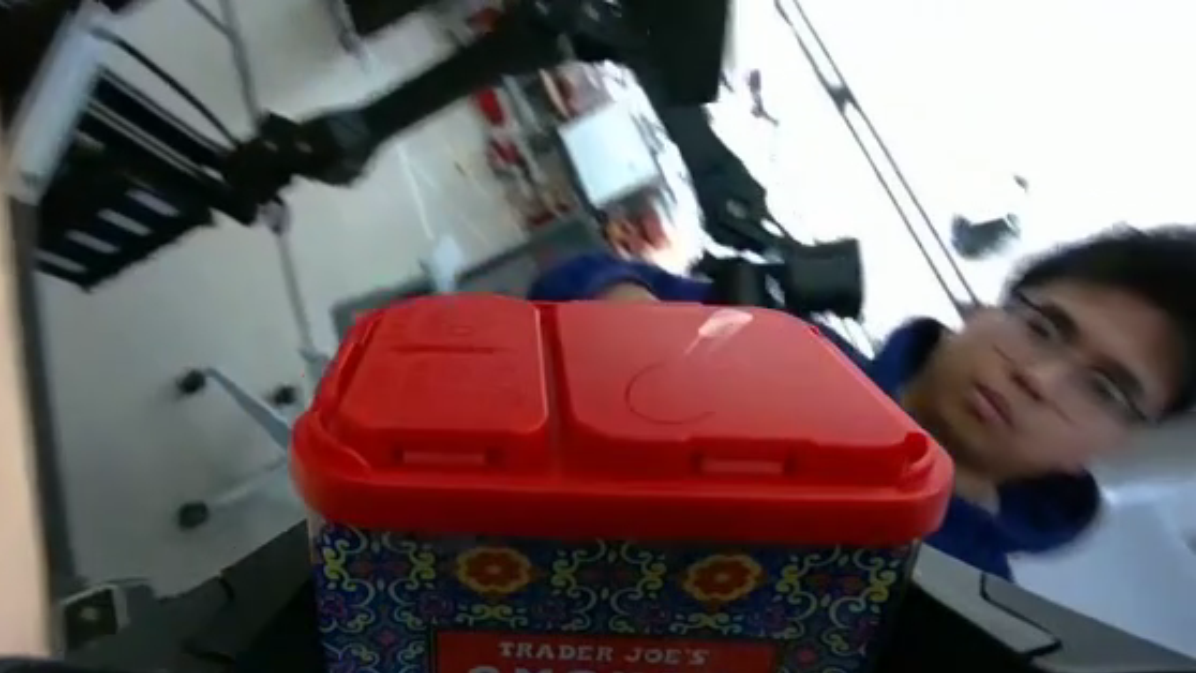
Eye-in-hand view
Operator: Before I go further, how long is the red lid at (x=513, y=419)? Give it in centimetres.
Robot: Approximately 6.0 cm
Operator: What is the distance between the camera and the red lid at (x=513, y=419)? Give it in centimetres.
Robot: Approximately 6.5 cm
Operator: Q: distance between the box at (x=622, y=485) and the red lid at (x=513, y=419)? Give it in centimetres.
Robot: Approximately 1.2 cm
